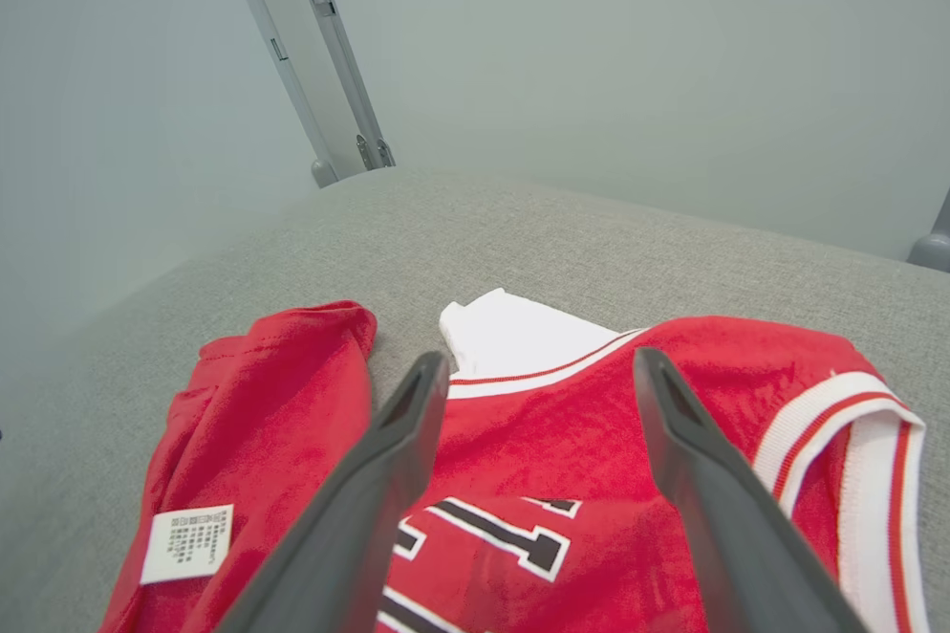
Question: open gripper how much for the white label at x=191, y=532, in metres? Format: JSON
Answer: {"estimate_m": 0.031}

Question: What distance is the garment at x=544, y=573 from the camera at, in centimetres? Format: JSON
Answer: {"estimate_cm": 15.0}

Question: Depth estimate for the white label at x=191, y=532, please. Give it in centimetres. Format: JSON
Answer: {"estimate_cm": 18.6}

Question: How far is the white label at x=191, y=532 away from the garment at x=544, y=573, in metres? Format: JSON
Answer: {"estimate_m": 0.145}

